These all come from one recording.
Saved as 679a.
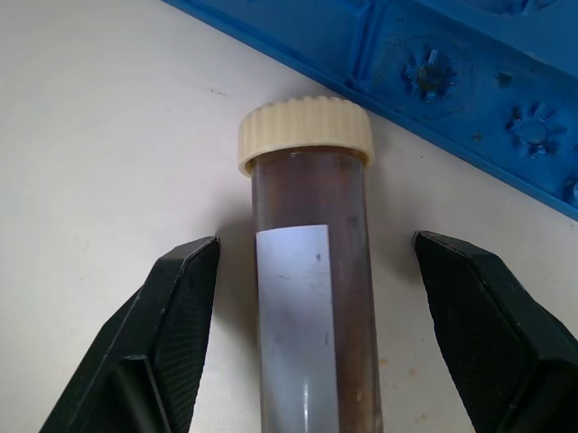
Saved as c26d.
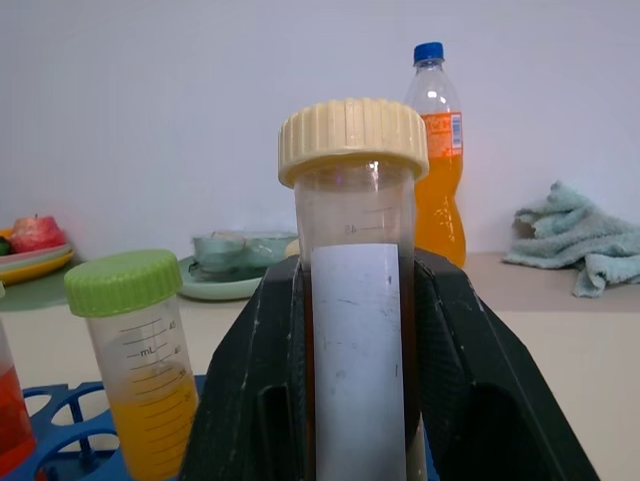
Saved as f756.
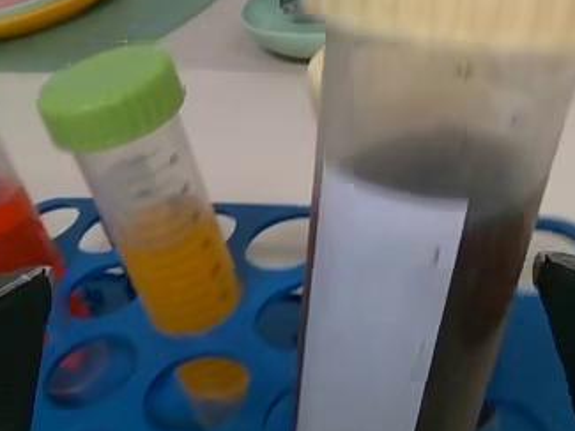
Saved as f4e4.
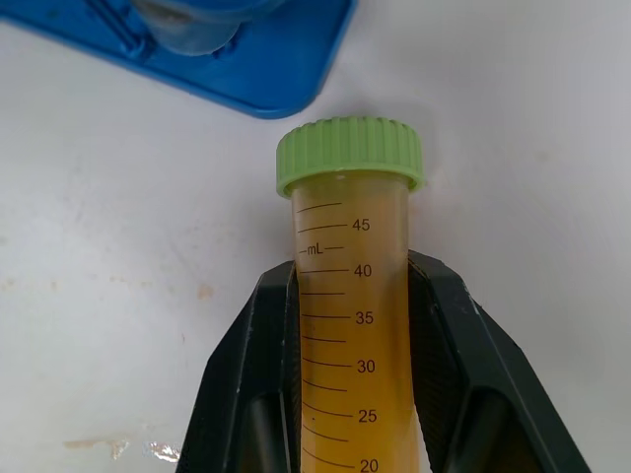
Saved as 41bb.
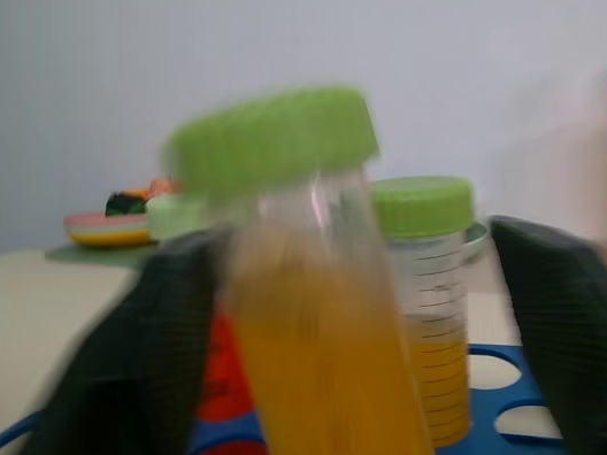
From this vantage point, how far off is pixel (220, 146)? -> 8.4 cm
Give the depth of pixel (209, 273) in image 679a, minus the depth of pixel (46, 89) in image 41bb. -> -74.6 cm
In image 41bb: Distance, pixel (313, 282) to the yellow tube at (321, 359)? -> 1.5 cm
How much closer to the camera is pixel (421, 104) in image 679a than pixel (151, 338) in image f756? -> 9.0 cm
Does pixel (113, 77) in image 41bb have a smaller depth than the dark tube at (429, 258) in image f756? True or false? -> false
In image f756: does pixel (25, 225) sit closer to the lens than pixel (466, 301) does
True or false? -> false
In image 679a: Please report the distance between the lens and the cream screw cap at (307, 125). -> 8.2 cm
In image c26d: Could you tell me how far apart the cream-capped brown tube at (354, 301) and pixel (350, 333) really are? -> 0.6 cm
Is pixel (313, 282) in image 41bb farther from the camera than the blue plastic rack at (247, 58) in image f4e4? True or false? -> false
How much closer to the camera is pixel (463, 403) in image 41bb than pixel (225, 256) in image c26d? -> 30.0 cm
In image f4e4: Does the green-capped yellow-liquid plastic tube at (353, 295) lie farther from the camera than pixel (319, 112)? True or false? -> false
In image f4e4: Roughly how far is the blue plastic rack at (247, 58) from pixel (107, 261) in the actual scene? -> 7.2 cm
